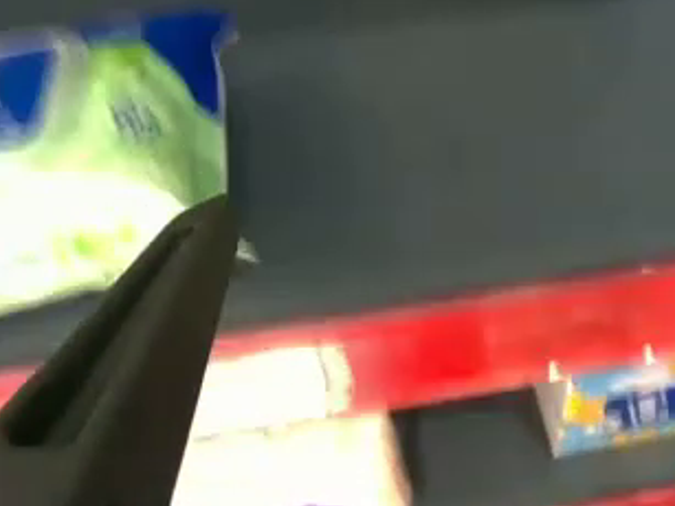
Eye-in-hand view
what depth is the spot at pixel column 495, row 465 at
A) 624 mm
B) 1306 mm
A
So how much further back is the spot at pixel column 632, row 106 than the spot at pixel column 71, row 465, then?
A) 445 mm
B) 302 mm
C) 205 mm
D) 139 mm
C
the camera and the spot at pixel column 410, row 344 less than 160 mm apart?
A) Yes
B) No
B
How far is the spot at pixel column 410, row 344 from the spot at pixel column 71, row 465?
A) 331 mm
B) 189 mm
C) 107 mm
B
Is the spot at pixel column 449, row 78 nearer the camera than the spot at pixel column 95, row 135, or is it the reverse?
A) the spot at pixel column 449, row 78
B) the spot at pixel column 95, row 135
B
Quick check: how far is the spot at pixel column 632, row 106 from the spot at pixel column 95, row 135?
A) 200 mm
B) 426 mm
A
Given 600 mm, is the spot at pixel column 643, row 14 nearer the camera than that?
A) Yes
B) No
A
